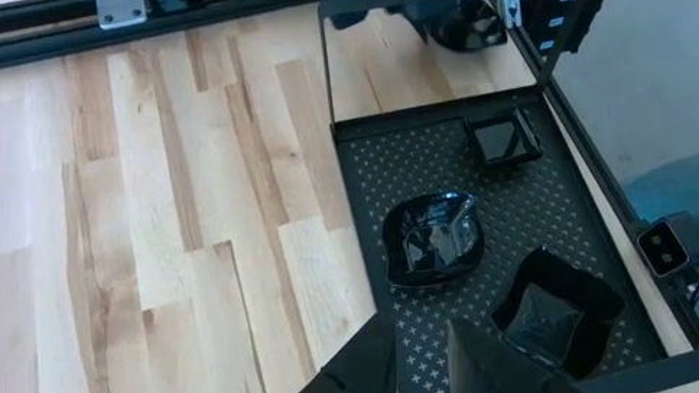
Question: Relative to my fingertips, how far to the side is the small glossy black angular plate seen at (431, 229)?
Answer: I'd say 2.9 cm right.

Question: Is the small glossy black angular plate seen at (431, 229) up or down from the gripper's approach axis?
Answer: It's down in the gripper's frame.

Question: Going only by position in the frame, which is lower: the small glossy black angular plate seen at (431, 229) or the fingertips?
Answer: The fingertips are lower in the frame.

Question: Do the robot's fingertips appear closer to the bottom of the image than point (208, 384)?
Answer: No.

